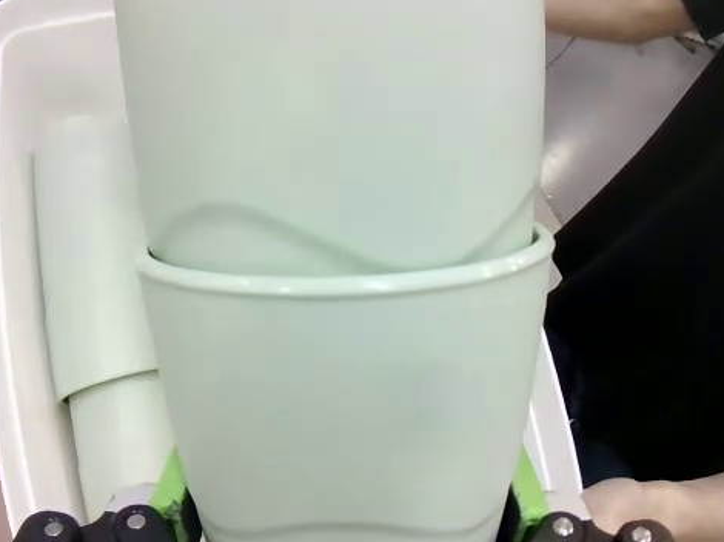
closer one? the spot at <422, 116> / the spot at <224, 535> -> The spot at <422, 116>.
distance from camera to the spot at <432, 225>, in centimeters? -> 7.4 cm.
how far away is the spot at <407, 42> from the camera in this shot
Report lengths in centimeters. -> 6.5 cm.
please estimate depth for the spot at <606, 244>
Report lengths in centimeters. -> 61.0 cm.
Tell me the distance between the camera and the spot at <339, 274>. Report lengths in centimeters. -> 7.3 cm.
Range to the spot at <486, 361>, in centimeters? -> 8.2 cm.
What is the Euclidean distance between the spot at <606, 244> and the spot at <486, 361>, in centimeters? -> 59.5 cm.
